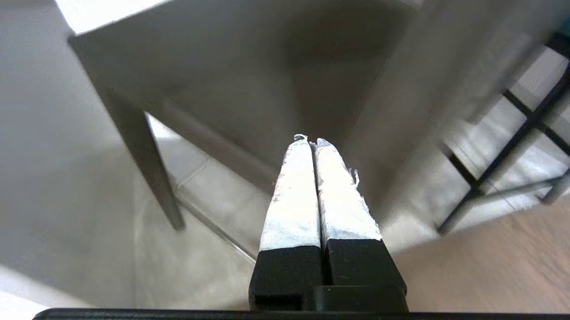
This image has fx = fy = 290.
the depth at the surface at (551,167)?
Close to 1043 mm.

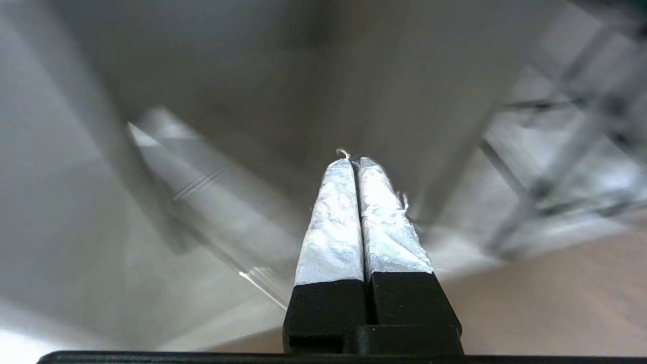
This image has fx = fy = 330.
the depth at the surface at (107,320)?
Close to 600 mm.

